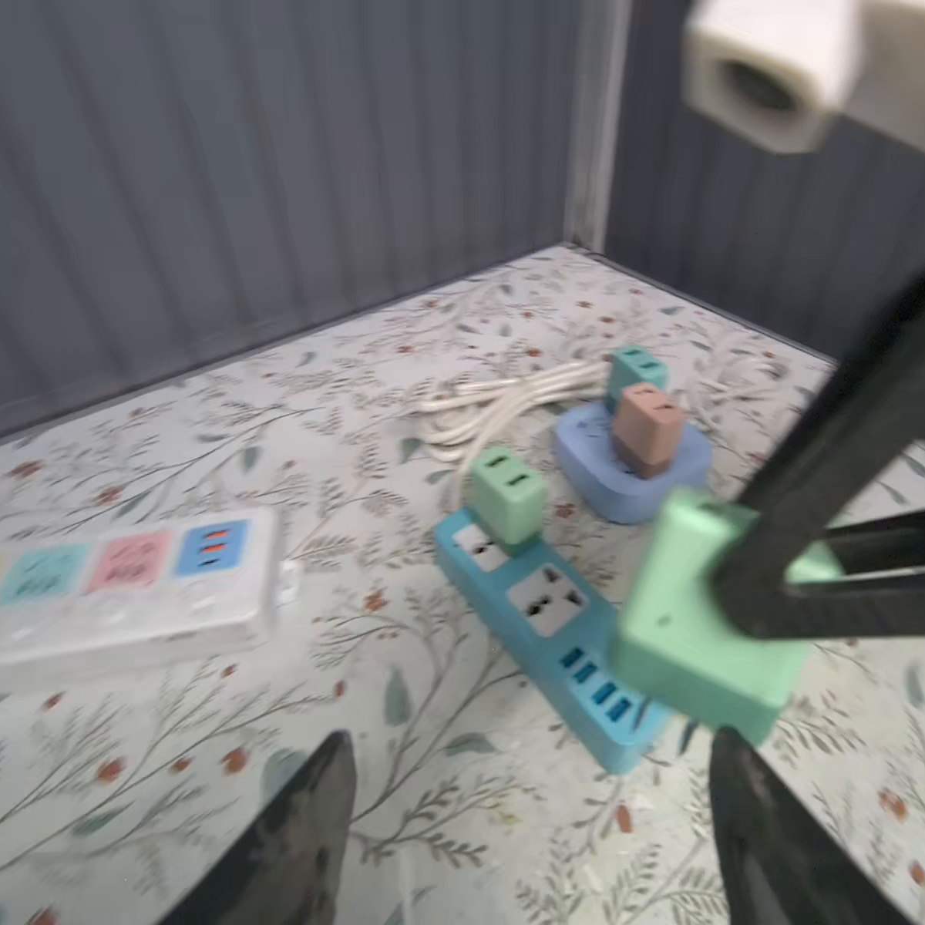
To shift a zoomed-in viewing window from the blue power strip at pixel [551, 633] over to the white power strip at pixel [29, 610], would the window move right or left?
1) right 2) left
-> 2)
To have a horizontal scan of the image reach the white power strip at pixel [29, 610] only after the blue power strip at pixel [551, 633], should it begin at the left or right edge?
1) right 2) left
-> 1)
